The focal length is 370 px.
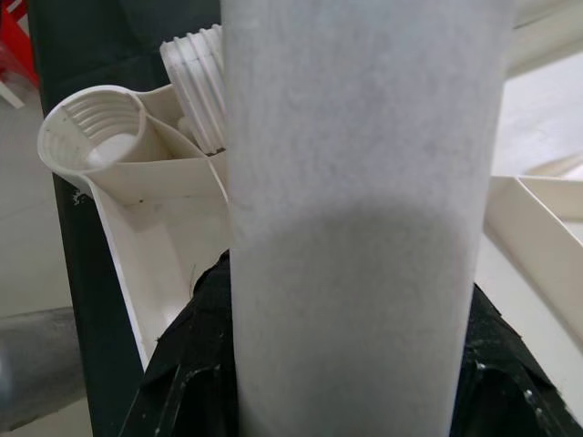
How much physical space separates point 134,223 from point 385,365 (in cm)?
17.8

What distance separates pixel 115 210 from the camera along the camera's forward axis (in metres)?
0.191

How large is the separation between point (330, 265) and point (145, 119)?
168mm

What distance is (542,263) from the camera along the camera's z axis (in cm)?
15.4

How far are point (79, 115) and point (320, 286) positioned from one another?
0.212 meters

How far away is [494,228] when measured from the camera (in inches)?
6.55

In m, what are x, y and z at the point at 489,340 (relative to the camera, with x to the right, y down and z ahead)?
(0.034, 0.022, 0.064)

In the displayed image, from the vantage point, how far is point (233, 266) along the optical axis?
2.29 inches

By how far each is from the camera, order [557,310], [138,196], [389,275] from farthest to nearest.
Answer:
[138,196], [557,310], [389,275]

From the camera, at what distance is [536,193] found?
165 millimetres

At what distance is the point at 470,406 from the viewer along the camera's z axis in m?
0.062

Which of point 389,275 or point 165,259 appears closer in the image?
point 389,275

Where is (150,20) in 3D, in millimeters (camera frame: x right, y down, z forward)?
(-104, -145, 274)

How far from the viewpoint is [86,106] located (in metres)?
0.209

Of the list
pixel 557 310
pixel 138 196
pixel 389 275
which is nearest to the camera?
pixel 389 275

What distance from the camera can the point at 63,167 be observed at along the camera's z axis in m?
0.194

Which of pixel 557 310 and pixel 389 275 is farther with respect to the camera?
pixel 557 310

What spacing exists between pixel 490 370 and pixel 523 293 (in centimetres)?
11.3

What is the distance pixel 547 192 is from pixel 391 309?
15.3 cm

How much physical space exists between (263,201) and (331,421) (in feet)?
0.112

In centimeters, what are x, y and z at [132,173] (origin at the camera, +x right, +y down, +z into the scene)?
(-8.0, -2.1, 18.7)

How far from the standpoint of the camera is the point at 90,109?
21.1 cm

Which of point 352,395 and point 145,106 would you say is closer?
point 352,395
